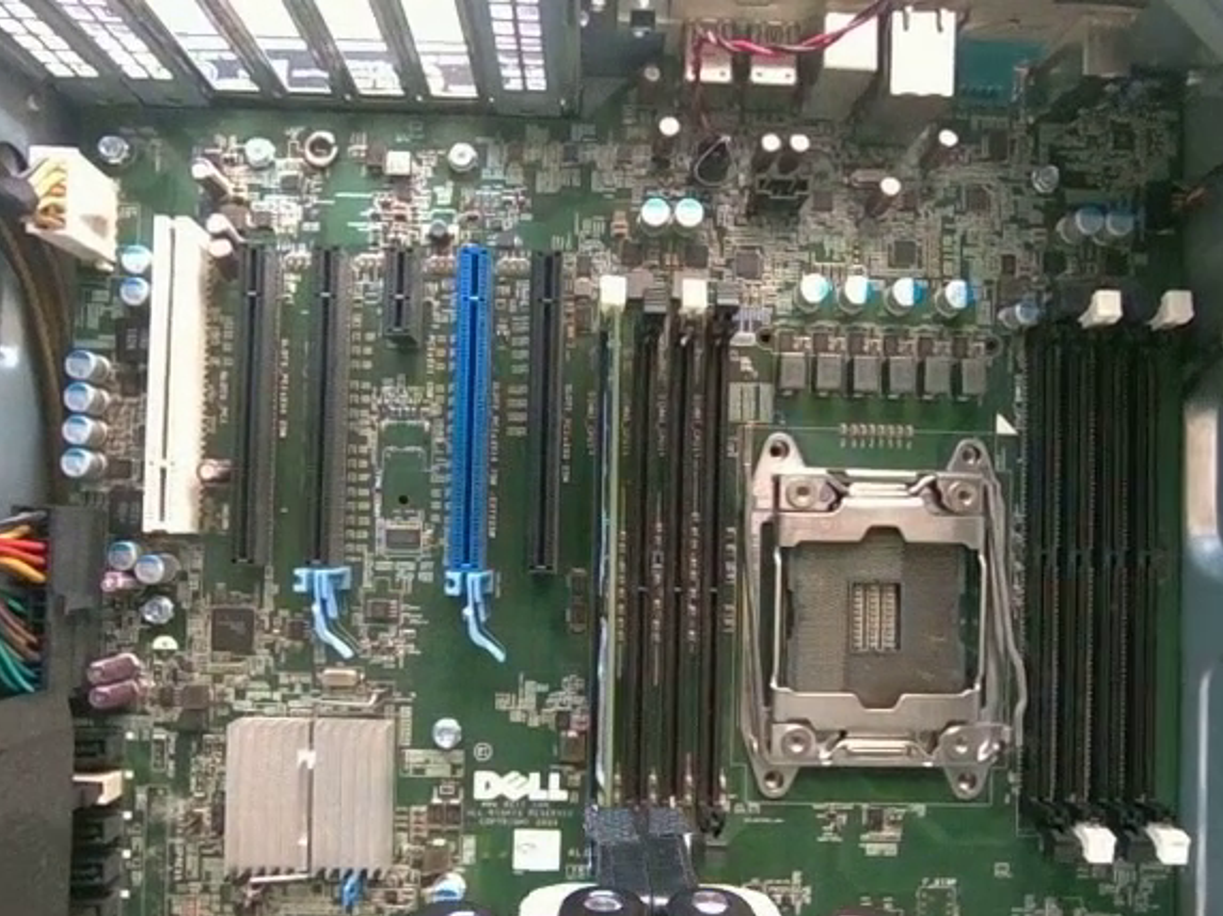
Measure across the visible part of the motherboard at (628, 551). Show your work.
True span ≈ 30.3 cm
Opposite edges: (109, 550), (1168, 553)
Apparent span = √((1168 - 109)² + (553 - 550)²) = 1059 px
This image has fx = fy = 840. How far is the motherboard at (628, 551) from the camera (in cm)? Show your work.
Depth = focal length · true span / apparent span = 840 · 30.3 / 1059 = 24.0 cm
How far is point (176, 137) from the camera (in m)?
0.24
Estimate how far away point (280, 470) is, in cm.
24.0
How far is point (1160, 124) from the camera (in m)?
0.25
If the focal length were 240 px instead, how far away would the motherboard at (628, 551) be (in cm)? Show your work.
Depth = focal length · true span / apparent span = 240 · 30.3 / 1059 = 6.9 cm
